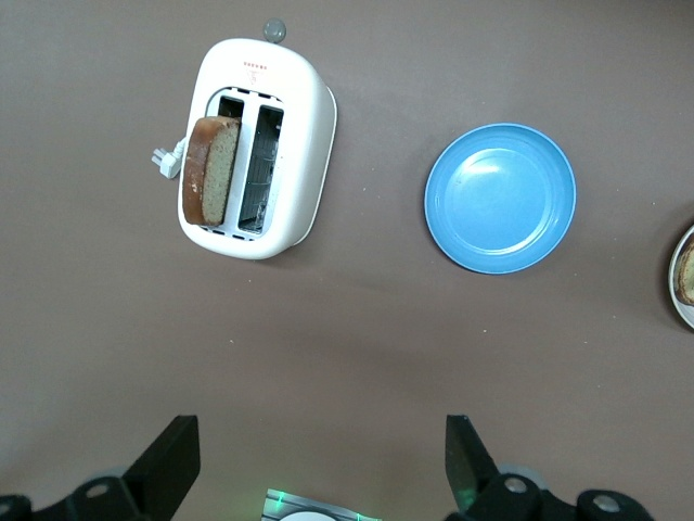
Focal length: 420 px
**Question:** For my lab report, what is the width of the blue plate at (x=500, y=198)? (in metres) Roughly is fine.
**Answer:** I'd say 0.20 metres.

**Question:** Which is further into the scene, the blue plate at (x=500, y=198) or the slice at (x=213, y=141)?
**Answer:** The blue plate is the more distant one.

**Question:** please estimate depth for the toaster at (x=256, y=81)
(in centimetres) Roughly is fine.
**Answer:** About 41 centimetres from the camera.

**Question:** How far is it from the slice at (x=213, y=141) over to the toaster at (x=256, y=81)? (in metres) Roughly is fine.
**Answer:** About 0.09 metres.

